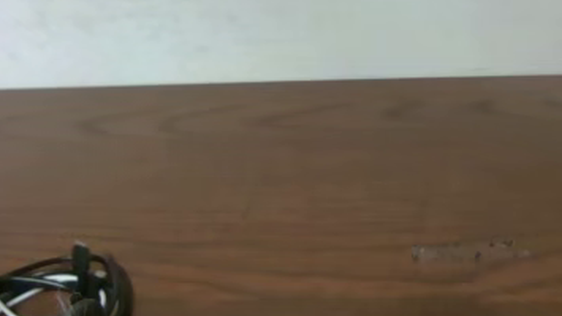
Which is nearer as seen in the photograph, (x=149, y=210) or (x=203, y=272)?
(x=203, y=272)

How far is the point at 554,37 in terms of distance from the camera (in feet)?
1.785

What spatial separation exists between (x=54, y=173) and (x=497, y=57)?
0.479 meters

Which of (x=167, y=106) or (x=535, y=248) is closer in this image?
(x=535, y=248)

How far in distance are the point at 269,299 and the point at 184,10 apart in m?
0.395

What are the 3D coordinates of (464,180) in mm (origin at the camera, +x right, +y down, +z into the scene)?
(152, 19, 409)

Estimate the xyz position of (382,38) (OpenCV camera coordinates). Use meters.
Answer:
(0.118, -0.138, 0.583)

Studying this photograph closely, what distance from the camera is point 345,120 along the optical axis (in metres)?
0.524

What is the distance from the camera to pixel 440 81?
583 mm

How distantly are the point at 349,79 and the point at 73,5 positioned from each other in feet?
1.083

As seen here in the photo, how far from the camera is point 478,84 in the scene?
563mm

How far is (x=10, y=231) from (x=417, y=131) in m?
0.355

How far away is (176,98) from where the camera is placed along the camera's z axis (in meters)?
0.618

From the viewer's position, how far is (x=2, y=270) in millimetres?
392

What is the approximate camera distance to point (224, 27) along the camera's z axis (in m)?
0.612

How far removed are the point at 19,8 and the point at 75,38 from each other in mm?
67

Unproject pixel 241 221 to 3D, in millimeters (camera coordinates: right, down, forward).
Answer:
(-29, 49, 403)

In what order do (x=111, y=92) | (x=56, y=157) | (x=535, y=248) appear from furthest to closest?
1. (x=111, y=92)
2. (x=56, y=157)
3. (x=535, y=248)

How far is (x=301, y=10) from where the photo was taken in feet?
1.919

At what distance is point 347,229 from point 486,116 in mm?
222

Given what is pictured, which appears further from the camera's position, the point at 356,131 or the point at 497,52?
the point at 497,52

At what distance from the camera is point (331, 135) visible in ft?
1.646

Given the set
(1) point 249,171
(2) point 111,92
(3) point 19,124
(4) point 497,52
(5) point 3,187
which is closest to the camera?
(1) point 249,171
